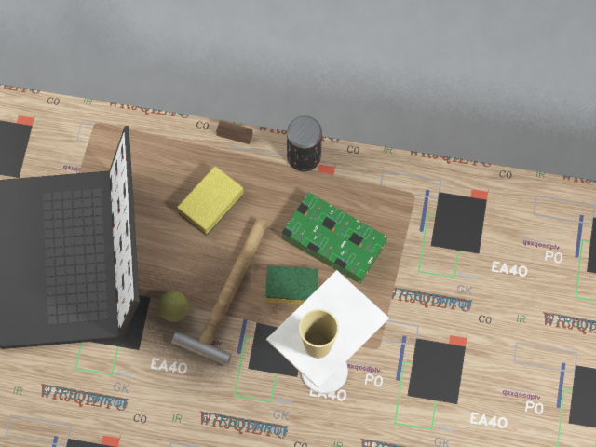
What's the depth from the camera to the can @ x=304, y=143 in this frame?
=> 3.15 m
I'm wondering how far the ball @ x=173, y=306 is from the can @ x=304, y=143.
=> 0.39 m
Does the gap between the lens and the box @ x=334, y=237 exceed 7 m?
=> no
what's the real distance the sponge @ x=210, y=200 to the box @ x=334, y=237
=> 0.25 m
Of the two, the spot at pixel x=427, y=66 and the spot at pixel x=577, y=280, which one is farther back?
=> the spot at pixel x=427, y=66
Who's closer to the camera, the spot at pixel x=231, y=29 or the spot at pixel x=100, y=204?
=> the spot at pixel x=100, y=204
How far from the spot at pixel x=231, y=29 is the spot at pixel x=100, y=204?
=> 1.06 m
